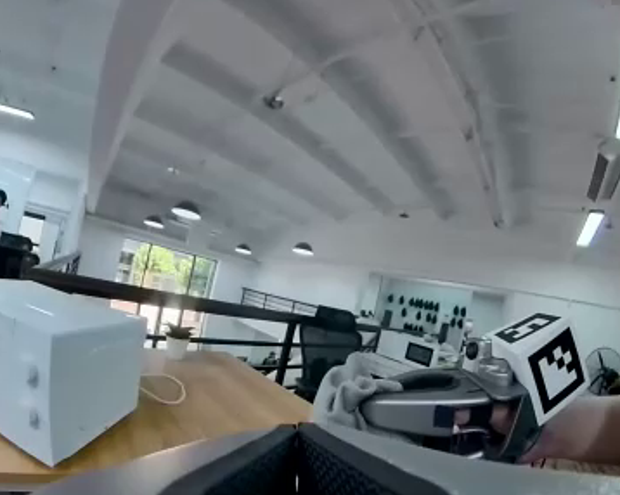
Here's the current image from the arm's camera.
measured depth of the point at [362, 77] - 2.85 meters
the point at [265, 405] ↔ the point at [161, 184] distance - 6.44 meters
camera-to-point at [265, 405] distance - 0.79 meters
direct distance the point at [541, 248]–the point at [303, 274] - 5.50 meters
